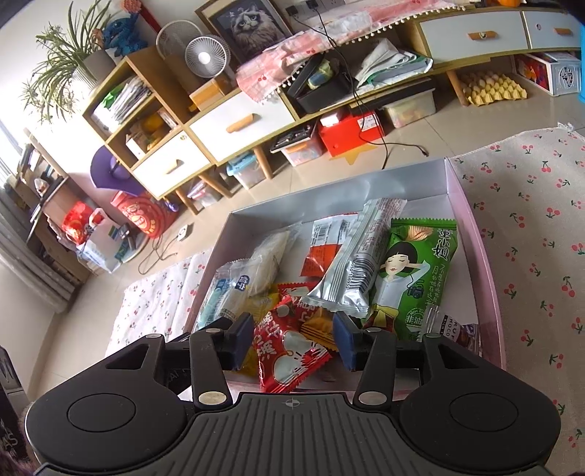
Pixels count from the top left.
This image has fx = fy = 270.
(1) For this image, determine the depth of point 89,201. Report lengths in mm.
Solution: 1485
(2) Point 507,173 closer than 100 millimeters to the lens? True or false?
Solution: False.
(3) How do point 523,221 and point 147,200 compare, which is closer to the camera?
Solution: point 523,221
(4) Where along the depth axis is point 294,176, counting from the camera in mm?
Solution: 1058
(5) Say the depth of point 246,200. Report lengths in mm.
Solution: 1142
